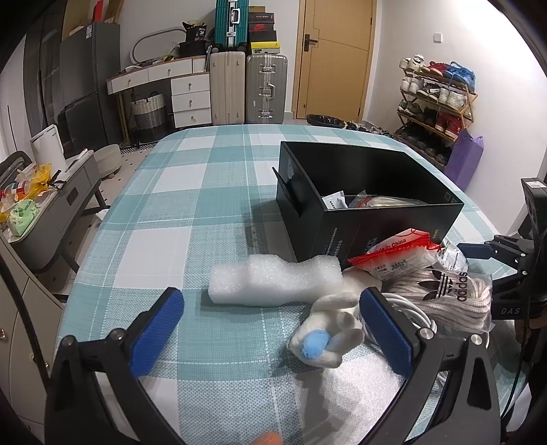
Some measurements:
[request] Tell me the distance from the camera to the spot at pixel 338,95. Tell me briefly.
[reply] Around 2.04 metres.
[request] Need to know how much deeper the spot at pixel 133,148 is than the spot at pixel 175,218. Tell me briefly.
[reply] 1.33 metres farther.
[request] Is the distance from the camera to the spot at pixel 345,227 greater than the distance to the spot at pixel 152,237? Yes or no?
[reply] no
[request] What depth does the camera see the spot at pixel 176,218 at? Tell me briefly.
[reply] Looks like 0.22 metres.
